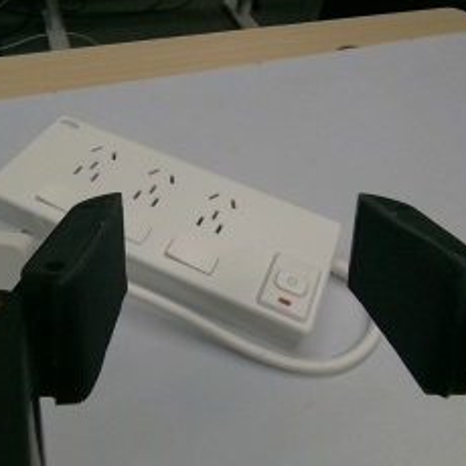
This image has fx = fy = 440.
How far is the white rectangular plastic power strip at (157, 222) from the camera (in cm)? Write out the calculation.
True size ≈ 20.9 cm
Edges: (10, 164), (322, 289)
Size in the image = √((322 - 10)² + (289 - 164)²) = 336 px
Depth = focal length × true size / size in the image = 440 × 20.9 / 336 = 27.4 cm
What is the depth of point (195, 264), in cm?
25.0
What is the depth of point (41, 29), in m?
1.64
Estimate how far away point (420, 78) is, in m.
0.46
